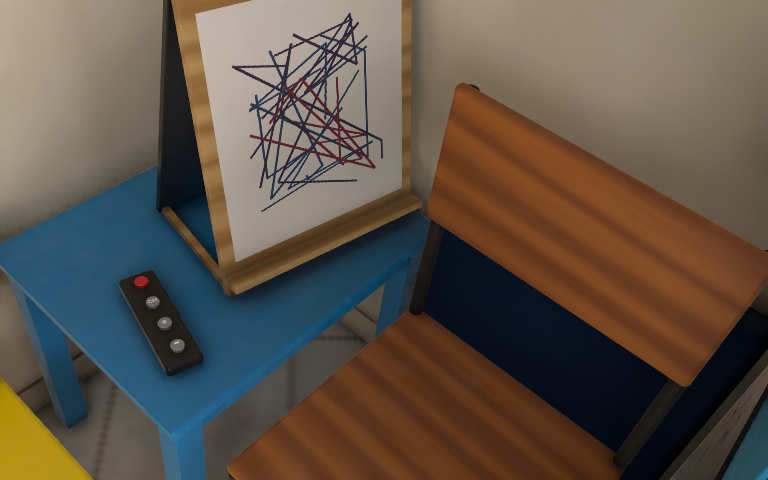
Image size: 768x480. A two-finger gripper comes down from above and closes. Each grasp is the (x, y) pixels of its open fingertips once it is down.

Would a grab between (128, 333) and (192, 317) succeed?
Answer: Yes

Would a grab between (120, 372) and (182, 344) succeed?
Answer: No

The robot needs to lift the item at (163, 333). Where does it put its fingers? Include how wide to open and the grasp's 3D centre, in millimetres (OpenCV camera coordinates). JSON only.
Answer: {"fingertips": [[133, 333], [185, 313]], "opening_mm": 72, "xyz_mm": [-296, 110, 961]}

